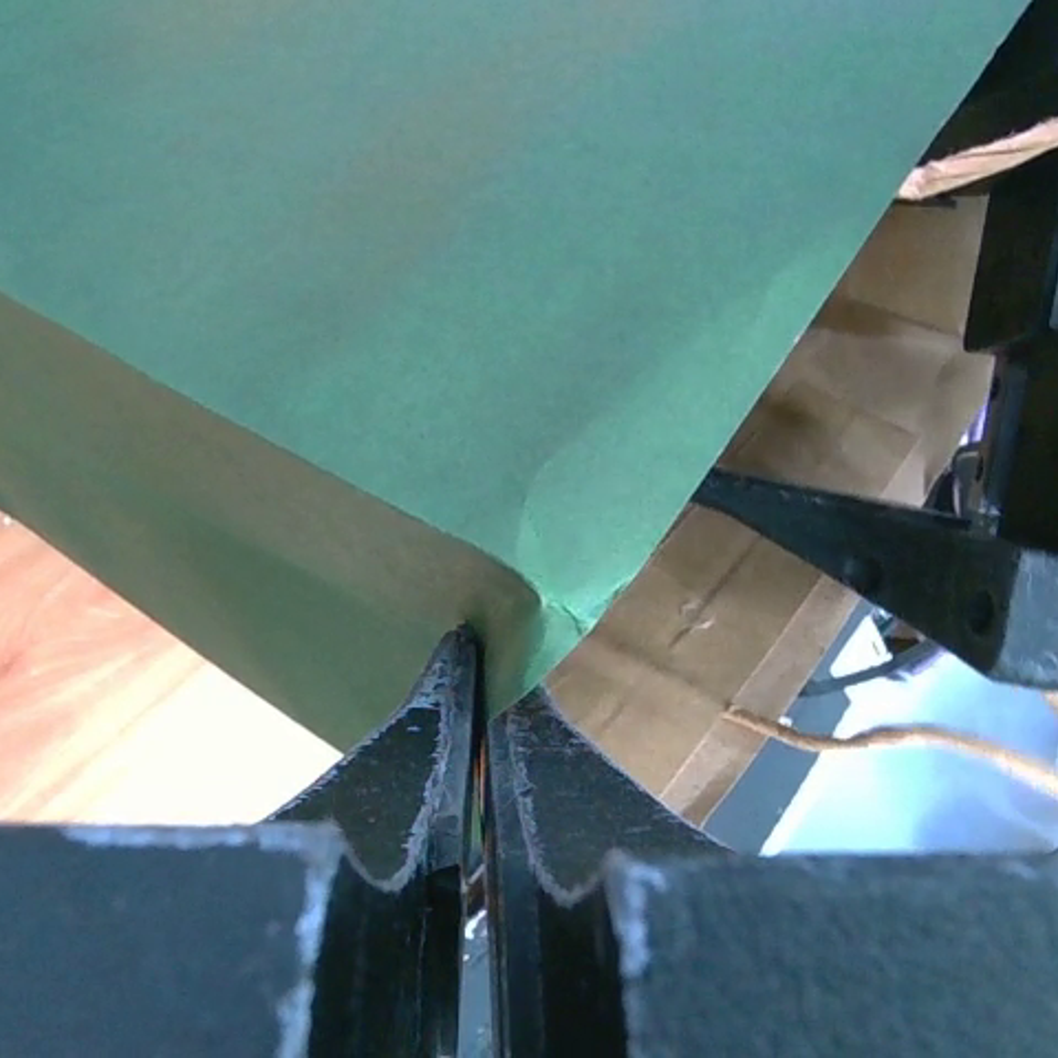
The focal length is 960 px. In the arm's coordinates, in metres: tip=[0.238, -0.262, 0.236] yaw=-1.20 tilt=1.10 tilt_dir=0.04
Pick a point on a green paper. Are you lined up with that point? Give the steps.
Green paper: pixel (325, 287)
Spot straight below the gripper: (139, 643)
Error right in the picture ≈ -0.026 m (measured in the arm's xy plane; from this camera angle, the point appears right of the landing spot)
Error up in the picture ≈ 0.054 m
Picture right, in the arm's axes = (cos(yaw), sin(yaw)) = (cos(-1.20), sin(-1.20)) = (0.362, -0.932)
Picture up, in the arm's axes = (-sin(yaw), cos(yaw)) = (0.932, 0.362)
Move = error right × picture right + error up × picture up = -0.026 × (0.362, -0.932) + 0.054 × (0.932, 0.362) = (0.041, 0.044) m
Goal = tip + move = (0.238, -0.262) + (0.041, 0.044) = (0.279, -0.218) m
Distance to move = √(0.041² + 0.044²) = 0.060 m
Lined up (within 0.02 m)? 0.060 ≥ 0.02, so no
